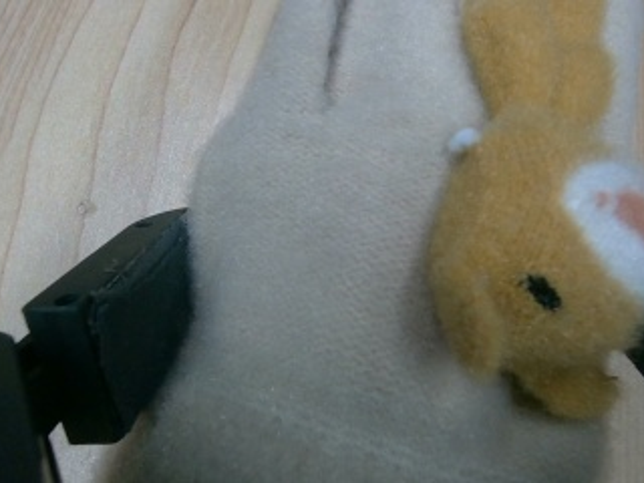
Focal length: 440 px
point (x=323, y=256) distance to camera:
2.5 in.
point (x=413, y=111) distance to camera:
2.7 in.
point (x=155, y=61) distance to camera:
4.9 in.
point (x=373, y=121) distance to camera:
2.7 in.
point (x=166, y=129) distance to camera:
4.7 in.
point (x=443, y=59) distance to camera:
2.8 in.
